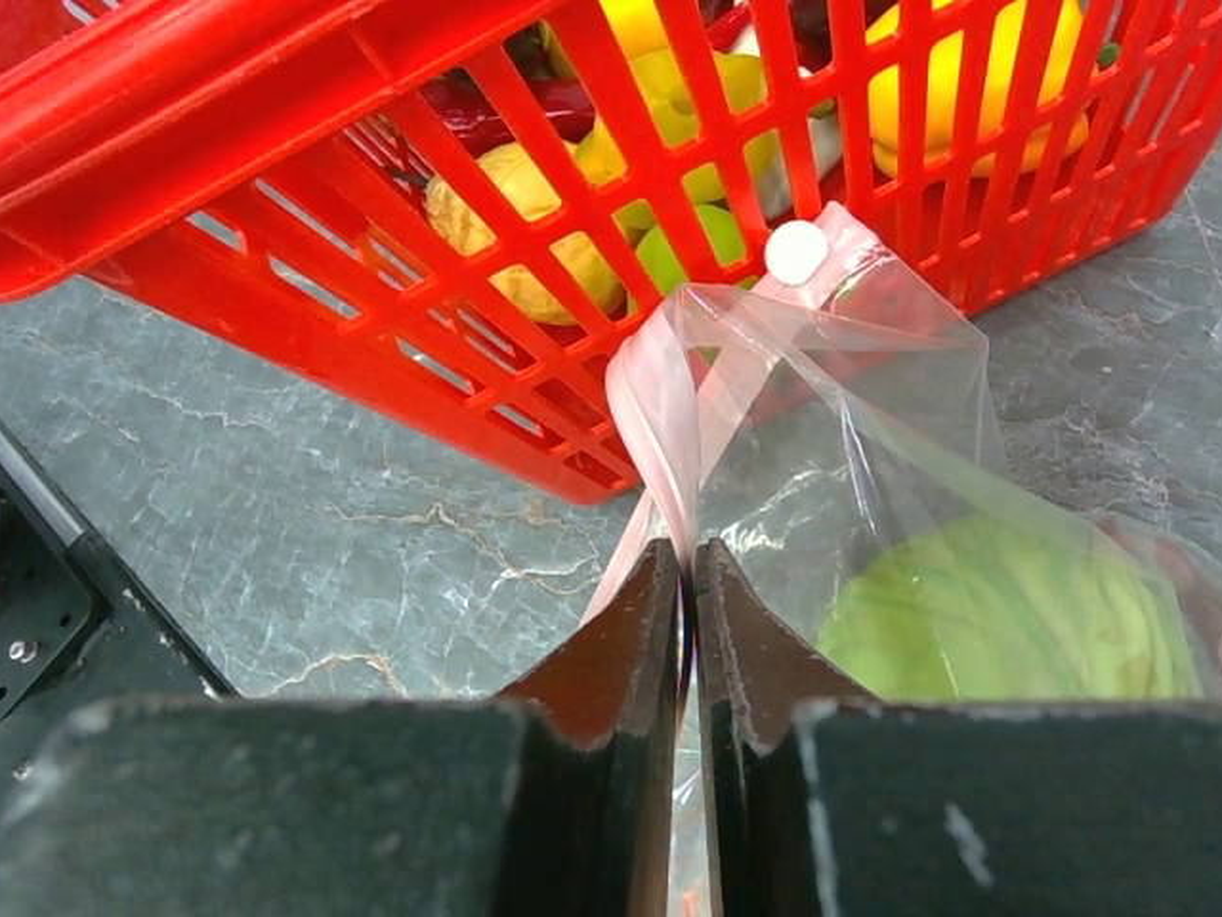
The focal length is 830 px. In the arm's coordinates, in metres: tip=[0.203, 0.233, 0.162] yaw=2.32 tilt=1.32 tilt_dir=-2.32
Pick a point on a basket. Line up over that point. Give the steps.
Basket: pixel (172, 148)
Spot straight below the gripper: (686, 554)
Offset right in the picture ≈ -0.052 m
Offset up in the picture ≈ 0.039 m
Picture right, in the arm's axes = (cos(yaw), sin(yaw)) = (cos(2.32), sin(2.32)) = (-0.681, 0.732)
Picture up, in the arm's axes = (-sin(yaw), cos(yaw)) = (-0.732, -0.681)
Move = offset right × picture right + offset up × picture up = -0.052 × (-0.681, 0.732) + 0.039 × (-0.732, -0.681) = (0.007, -0.065) m
Goal = tip + move = (0.203, 0.233) + (0.007, -0.065) = (0.210, 0.168) m
Length of the move = √(0.007² + (-0.065)²) = 0.065 m
Lined up to begin with (within 0.02 m)? 0.065 ≥ 0.02, so no
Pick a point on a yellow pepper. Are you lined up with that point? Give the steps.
Yellow pepper: pixel (944, 119)
Spot straight below the gripper: (686, 554)
Offset right in the picture ≈ 0.060 m
Offset up in the picture ≈ 0.114 m
Picture right, in the arm's axes = (cos(yaw), sin(yaw)) = (cos(2.32), sin(2.32)) = (-0.681, 0.732)
Picture up, in the arm's axes = (-sin(yaw), cos(yaw)) = (-0.732, -0.681)
Move = offset right × picture right + offset up × picture up = 0.060 × (-0.681, 0.732) + 0.114 × (-0.732, -0.681) = (-0.124, -0.034) m
Goal = tip + move = (0.203, 0.233) + (-0.124, -0.034) = (0.079, 0.199) m
Length of the move = √((-0.124)² + (-0.034)²) = 0.129 m
Lined up (within 0.02 m)? 0.129 ≥ 0.02, so no
